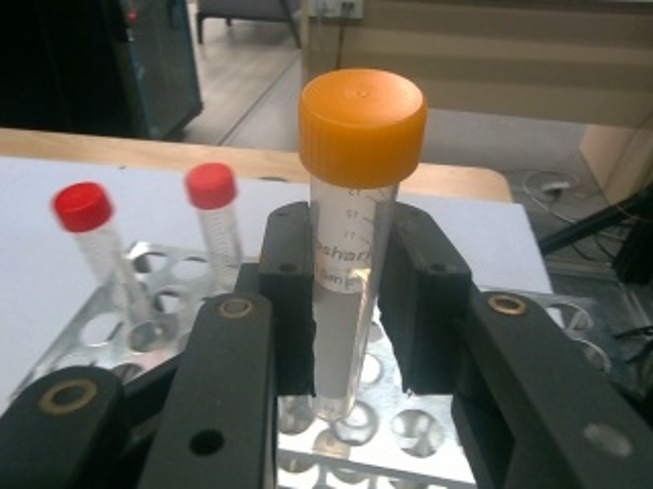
### Keeping the red screw cap at [80, 202] where it is, which way must the orange-capped tube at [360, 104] be moved to reach it, right or left?
left

### To get to the orange-capped tube, which way along the depth axis does the red screw cap at [80, 202] move, closer to the camera or farther from it?
closer

### Is the red screw cap at [80, 202] over 0.04 m wide?
no

